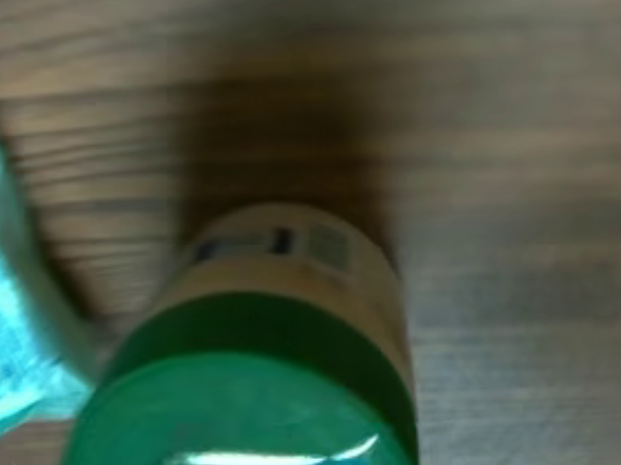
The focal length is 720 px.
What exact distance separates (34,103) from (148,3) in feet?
0.14

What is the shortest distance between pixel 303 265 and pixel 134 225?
0.07m

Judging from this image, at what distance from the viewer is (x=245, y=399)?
120mm

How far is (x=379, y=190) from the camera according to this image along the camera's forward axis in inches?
7.63

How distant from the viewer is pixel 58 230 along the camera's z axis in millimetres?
204

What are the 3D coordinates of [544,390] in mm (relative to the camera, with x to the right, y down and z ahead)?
(68, 46, 211)

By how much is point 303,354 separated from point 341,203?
7.9 centimetres

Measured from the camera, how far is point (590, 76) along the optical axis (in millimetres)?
180

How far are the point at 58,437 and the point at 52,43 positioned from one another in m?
0.12

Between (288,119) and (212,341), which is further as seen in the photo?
(288,119)

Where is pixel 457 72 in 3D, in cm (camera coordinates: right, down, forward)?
(3.7, -4.1, 18.2)

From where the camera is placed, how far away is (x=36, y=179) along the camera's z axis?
19.9cm

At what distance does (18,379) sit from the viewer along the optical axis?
18.6 centimetres

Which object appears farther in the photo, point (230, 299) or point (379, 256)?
point (379, 256)

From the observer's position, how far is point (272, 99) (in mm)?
187

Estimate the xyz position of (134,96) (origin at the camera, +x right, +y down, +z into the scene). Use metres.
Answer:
(-0.047, -0.036, 0.190)

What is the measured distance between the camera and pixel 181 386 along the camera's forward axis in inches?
4.75

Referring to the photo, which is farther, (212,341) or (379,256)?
(379,256)

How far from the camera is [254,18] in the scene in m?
0.18

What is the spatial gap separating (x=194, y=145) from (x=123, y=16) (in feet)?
0.12
